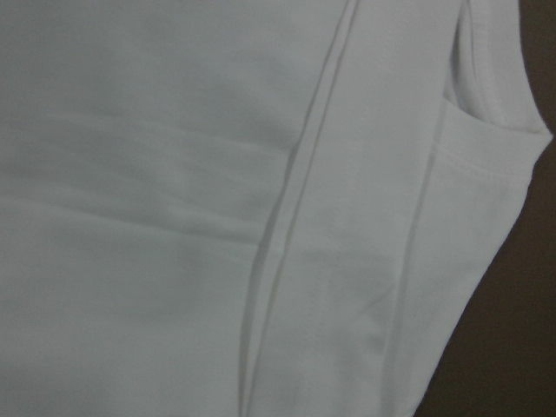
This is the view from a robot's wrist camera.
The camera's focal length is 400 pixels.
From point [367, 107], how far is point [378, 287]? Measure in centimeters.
~8.0 centimeters

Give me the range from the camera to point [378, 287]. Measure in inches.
~7.1 inches

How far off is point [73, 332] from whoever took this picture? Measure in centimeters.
~15.7 centimeters

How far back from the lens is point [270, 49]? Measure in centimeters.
~17.0 centimeters

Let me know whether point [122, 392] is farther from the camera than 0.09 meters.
Yes

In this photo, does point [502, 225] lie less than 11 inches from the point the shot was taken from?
Yes

